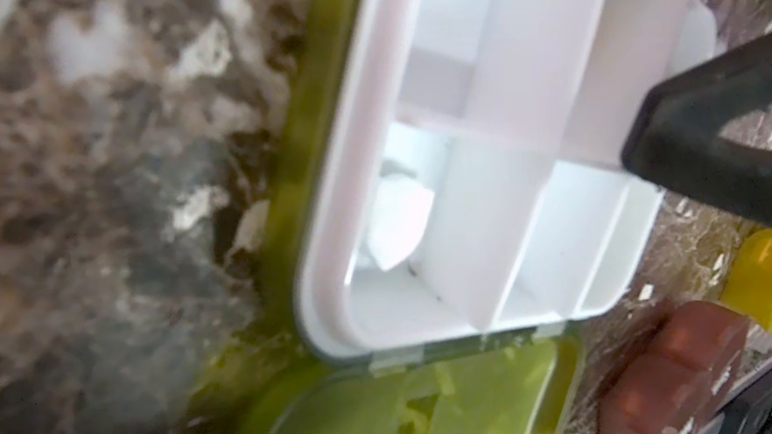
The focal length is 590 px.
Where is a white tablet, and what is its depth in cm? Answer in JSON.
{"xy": [396, 221], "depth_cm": 8.8}
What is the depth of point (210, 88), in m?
0.070
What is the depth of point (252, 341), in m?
0.088
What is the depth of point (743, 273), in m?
0.245
